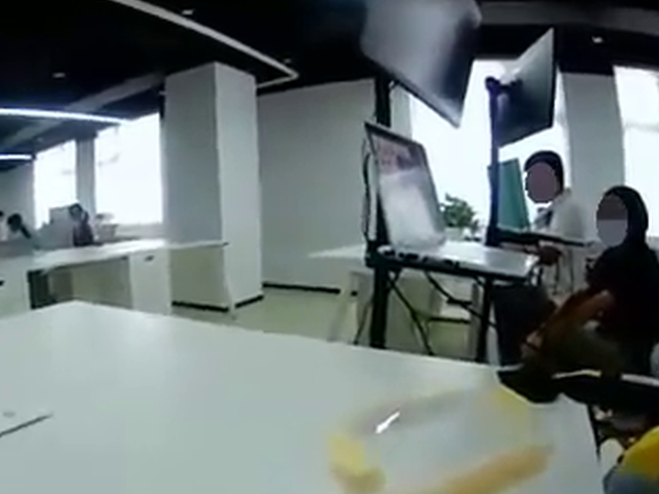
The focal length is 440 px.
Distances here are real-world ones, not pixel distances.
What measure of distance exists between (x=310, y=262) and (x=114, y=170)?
3015mm

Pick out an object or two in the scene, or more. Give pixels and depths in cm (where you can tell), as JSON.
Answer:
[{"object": "clear yellow-latched box", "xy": [446, 448]}, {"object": "white table", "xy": [80, 421], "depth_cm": 40.1}]

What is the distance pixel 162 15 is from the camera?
2877 mm

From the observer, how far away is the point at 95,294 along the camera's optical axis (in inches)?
115.18

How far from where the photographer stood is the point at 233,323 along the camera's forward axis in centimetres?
378.1

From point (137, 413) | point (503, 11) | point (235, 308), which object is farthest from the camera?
point (235, 308)

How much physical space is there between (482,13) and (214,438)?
401.3cm

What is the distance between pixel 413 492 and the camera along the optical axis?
0.316 metres

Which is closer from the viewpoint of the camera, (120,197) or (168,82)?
(168,82)

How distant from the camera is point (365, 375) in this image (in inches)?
23.22

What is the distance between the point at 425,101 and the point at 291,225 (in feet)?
14.901

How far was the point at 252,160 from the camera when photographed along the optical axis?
15.591 ft

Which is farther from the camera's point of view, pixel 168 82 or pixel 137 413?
pixel 168 82

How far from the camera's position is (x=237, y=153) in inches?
177.74

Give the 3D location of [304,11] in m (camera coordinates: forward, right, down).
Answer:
(3.487, -0.116, -2.077)

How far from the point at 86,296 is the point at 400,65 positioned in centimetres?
303.9

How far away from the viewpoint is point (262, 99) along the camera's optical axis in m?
5.497

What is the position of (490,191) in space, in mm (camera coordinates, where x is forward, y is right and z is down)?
(1523, 590, -212)
